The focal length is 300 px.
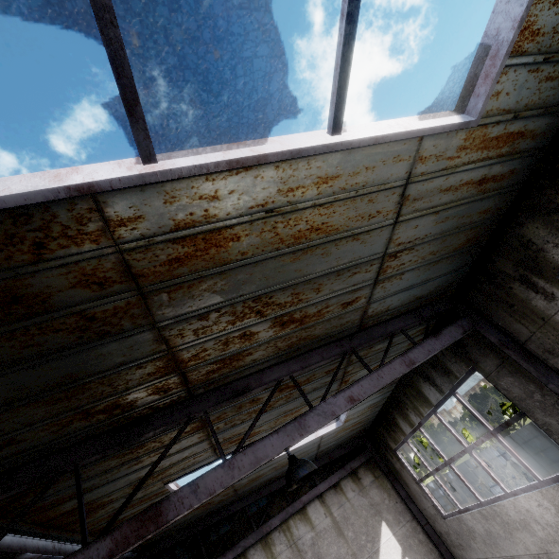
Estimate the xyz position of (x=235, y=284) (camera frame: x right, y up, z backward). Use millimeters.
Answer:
(-438, -46, -3029)

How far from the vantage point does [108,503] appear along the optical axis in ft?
17.7

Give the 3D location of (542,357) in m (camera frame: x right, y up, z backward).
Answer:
(4.04, -1.19, -4.51)

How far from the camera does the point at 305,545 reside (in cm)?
895

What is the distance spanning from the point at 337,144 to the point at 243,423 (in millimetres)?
4964

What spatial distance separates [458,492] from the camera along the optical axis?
33839mm

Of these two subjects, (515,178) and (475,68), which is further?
(515,178)

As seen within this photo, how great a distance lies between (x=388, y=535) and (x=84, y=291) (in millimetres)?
11390

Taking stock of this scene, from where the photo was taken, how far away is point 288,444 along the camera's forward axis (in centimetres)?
373

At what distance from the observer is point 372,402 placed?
840 centimetres

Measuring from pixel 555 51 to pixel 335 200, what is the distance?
2.39 meters

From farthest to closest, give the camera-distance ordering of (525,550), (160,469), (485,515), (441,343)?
1. (485,515)
2. (525,550)
3. (160,469)
4. (441,343)

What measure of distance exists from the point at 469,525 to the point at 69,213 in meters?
10.6

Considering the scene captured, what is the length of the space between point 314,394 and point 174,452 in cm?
273

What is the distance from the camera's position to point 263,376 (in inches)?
172

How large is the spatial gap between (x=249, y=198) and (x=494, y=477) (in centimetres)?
788

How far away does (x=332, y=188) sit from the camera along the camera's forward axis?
2731 millimetres

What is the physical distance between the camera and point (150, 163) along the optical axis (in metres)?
2.05

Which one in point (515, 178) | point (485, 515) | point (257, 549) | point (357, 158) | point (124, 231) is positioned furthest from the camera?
point (257, 549)

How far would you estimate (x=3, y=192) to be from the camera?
1.78m

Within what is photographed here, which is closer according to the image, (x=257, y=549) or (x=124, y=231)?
(x=124, y=231)

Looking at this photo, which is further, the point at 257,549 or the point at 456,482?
the point at 456,482

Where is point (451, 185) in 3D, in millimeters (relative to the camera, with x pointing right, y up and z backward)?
(1955, 1062, -3405)
